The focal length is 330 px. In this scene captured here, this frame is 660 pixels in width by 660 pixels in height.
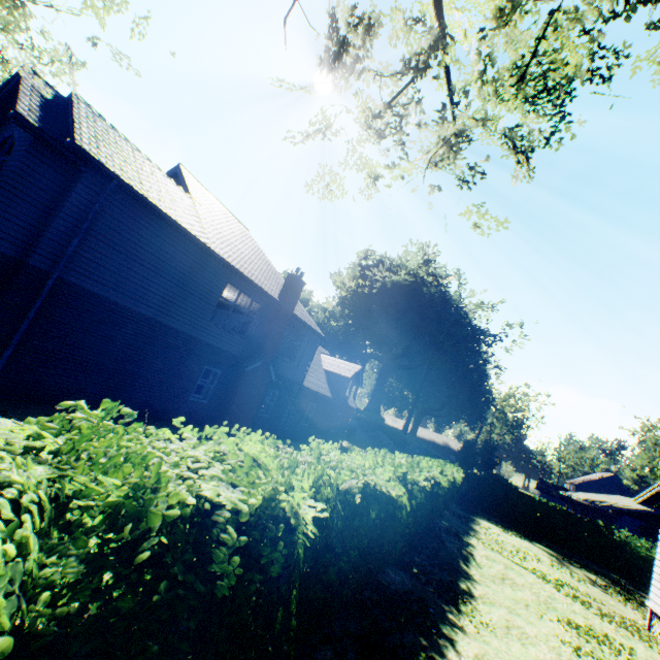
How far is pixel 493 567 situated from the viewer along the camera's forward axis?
39.1 feet

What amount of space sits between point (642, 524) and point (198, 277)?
37.9 meters

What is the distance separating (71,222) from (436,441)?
246 ft

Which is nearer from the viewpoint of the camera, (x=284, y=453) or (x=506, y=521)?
(x=284, y=453)

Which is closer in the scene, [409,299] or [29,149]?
[29,149]

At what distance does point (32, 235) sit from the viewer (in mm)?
9195

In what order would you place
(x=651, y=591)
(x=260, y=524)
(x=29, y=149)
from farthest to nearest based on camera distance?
(x=651, y=591) > (x=29, y=149) > (x=260, y=524)

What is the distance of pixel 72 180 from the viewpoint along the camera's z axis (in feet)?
31.7

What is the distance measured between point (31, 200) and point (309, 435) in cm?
2004

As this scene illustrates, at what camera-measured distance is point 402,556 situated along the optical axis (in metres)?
9.80

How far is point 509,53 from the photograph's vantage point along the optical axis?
3.74m

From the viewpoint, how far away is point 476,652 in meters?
6.14

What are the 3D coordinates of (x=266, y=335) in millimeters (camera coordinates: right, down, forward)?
(-3279, 293, 17062)

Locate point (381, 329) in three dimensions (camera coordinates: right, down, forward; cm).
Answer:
(881, -9, 5694)

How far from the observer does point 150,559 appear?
237 centimetres

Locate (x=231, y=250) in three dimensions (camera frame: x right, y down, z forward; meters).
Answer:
(-4.62, -3.75, 15.48)

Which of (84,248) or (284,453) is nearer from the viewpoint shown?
(284,453)

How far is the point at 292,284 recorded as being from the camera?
57.7 feet

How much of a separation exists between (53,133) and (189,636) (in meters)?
11.6

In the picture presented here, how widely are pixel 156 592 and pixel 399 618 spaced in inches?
225

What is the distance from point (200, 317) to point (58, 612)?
1277 cm

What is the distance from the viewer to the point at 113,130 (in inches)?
465

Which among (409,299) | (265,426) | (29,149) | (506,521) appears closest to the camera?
(29,149)
